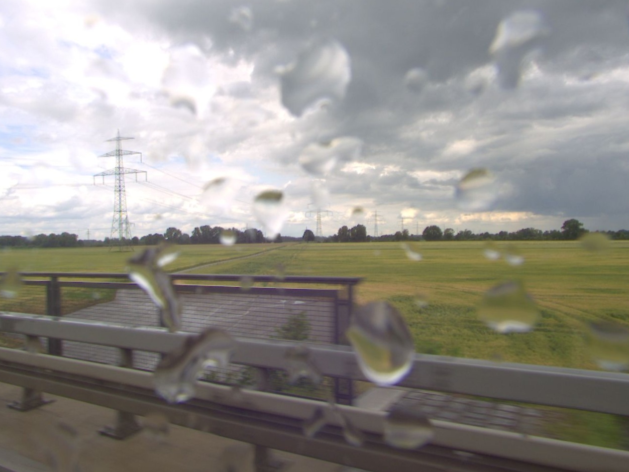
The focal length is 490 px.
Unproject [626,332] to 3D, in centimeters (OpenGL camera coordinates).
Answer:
(1694, -512, -2791)

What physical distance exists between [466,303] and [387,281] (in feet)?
67.5

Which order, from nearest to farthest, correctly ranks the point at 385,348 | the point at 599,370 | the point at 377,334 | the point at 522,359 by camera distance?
1. the point at 599,370
2. the point at 522,359
3. the point at 385,348
4. the point at 377,334

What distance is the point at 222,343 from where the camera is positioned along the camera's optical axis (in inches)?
1174

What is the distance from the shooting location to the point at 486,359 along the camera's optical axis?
2096 centimetres

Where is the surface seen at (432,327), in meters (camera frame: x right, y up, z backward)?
(6.62, -5.02, -28.26)

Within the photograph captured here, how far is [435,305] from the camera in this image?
38236mm

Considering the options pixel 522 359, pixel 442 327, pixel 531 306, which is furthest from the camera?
pixel 531 306

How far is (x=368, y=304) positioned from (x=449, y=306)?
639 cm

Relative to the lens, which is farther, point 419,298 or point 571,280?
point 571,280

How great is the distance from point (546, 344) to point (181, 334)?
75.4 feet

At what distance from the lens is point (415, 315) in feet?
107

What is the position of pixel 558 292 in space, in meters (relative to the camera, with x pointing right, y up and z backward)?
(22.63, -5.05, -47.30)

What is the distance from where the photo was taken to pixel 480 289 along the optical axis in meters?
50.9

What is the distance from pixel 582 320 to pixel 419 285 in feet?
83.2

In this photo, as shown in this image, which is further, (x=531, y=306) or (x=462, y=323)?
(x=531, y=306)

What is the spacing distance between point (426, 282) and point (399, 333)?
33801 millimetres

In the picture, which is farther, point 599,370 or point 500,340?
point 500,340

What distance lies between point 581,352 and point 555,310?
50.5 feet

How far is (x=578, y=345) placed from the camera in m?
23.5

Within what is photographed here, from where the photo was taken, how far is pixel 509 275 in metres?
67.8

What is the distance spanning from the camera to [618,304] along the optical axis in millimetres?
38513

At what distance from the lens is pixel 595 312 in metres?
34.8
